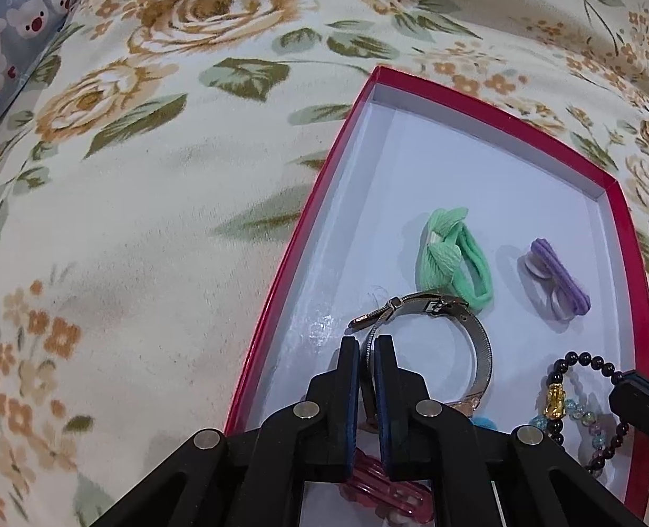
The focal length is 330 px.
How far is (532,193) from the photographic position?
0.603 ft

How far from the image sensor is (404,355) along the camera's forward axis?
0.429 feet

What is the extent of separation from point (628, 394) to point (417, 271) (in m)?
0.127

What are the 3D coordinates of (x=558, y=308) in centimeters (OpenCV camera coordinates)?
(12.8, 2.5, 14.4)

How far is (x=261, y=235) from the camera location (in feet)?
0.516

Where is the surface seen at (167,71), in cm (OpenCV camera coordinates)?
(-15.2, -17.5, 23.7)

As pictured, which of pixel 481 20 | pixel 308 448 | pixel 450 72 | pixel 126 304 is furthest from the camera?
pixel 481 20

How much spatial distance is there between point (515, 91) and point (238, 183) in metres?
0.276

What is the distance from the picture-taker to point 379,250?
153mm

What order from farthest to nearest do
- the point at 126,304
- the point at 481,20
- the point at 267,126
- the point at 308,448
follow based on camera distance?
the point at 481,20, the point at 267,126, the point at 126,304, the point at 308,448

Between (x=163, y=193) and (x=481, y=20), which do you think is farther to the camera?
(x=481, y=20)

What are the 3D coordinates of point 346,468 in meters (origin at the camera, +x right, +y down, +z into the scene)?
(0.004, 0.048, 0.065)

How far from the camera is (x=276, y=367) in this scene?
12.3 centimetres

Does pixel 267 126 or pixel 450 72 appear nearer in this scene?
pixel 267 126

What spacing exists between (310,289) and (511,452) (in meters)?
0.101

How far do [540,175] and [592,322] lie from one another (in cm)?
11.3

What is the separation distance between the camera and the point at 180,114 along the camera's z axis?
21.2 cm

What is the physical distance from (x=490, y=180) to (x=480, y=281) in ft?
0.258

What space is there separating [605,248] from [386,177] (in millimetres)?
176

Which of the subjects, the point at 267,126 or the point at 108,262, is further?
the point at 267,126

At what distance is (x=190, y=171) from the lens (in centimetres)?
18.6

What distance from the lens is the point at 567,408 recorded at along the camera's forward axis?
0.120m

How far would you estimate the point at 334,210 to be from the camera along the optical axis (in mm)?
159
